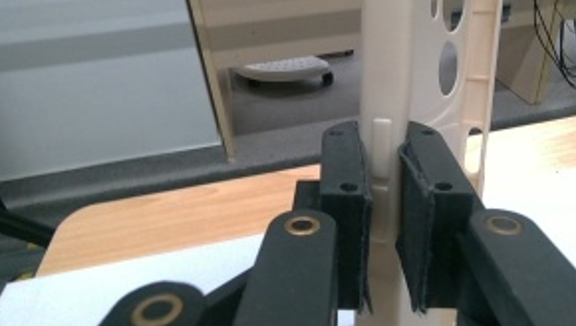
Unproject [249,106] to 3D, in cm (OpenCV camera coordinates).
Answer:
(-15.6, -23.7, 180.4)

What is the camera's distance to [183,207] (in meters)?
0.385

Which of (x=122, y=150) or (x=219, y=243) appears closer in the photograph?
(x=219, y=243)

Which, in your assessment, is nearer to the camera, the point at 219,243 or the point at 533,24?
the point at 219,243

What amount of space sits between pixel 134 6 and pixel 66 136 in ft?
1.534

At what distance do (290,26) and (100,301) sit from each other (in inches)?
44.40

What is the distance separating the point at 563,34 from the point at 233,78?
1.381 meters

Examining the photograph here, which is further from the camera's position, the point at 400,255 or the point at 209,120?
the point at 209,120

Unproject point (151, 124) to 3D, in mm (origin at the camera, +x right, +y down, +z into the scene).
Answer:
(-420, -124, 1394)

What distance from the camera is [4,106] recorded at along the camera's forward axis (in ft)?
4.268

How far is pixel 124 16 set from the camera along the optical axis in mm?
1191

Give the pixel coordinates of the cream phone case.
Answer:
(430, 44)

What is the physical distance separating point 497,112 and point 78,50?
56.63 inches

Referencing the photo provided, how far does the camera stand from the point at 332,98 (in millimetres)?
1767

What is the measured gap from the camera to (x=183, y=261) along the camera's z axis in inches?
12.01

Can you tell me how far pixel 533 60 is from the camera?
1.526 meters

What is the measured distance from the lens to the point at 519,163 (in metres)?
0.372

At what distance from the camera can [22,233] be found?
1.177 metres
